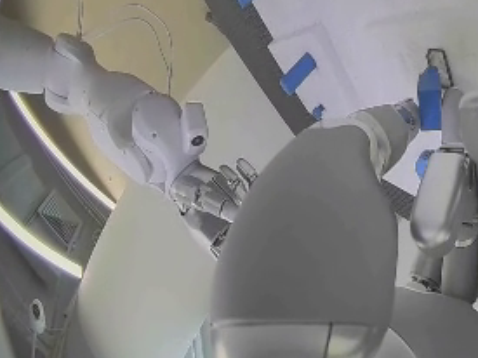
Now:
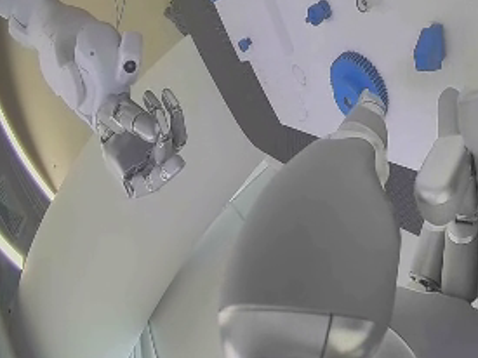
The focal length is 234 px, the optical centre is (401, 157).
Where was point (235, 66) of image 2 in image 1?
[297, 104]
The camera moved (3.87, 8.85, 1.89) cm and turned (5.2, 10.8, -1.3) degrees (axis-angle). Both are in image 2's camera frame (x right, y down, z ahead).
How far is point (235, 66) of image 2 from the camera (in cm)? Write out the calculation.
In image 1: (297, 104)
Lens distortion: too large to triangulate
Depth: about 37.2 cm
